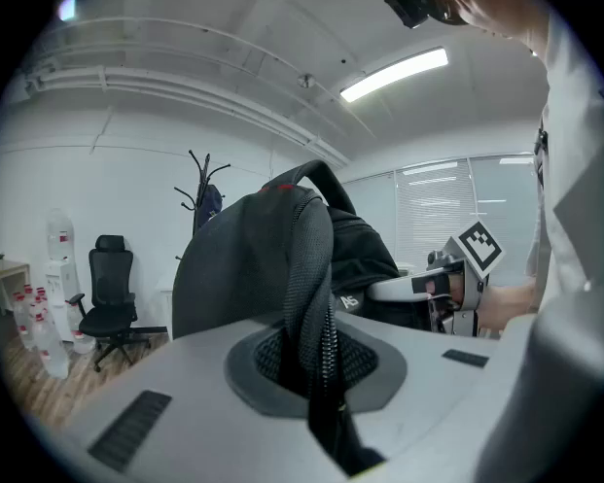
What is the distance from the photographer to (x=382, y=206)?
2088 mm

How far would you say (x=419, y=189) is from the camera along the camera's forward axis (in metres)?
1.658

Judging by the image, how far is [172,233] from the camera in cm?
135.1

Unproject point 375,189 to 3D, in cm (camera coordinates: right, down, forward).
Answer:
(120.4, -84.2, 215.7)

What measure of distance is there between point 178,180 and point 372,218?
2.736 meters

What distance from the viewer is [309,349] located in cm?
7.2

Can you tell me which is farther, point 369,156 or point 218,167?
point 369,156

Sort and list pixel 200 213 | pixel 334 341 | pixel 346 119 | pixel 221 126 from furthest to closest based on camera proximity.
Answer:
pixel 346 119
pixel 221 126
pixel 200 213
pixel 334 341

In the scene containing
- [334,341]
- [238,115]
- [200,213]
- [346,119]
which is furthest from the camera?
[346,119]

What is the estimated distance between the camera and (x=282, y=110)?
1.875 metres

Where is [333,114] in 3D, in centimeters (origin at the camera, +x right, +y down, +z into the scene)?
(54.9, -230.6, 210.6)

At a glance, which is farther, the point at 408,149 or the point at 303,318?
the point at 408,149

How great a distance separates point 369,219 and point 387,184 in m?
0.638

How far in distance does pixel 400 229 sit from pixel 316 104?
242.8 centimetres

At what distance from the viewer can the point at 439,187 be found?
1.458 meters

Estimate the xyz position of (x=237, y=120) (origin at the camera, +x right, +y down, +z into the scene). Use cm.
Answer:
(-94.7, -174.6, 167.1)

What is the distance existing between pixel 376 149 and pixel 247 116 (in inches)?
81.84

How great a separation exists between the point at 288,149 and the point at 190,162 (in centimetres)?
154.3

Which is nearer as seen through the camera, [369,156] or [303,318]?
[303,318]

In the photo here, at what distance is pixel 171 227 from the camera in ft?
4.389

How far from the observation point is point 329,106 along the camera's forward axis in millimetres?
1947

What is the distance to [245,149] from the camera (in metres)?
1.808

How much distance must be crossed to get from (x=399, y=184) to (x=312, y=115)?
1.878m
